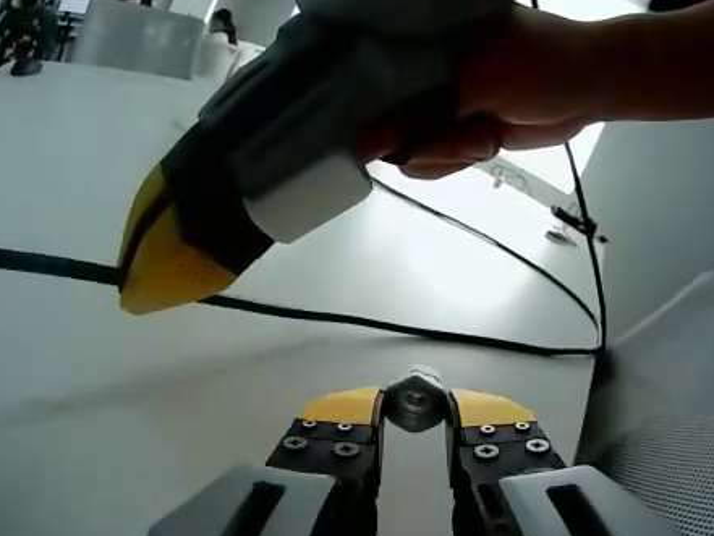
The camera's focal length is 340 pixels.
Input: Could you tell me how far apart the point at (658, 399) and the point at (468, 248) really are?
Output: That's roughly 31.6cm.
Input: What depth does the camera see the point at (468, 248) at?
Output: 45.5cm from the camera.
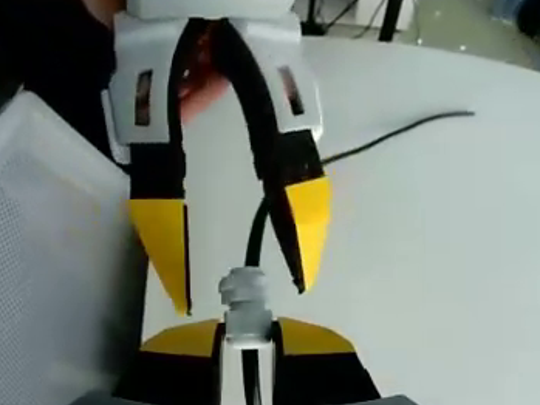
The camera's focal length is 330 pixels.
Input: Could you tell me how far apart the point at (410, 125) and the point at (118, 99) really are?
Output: That's roughly 39.8cm.
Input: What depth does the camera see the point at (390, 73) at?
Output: 47.0cm from the camera.
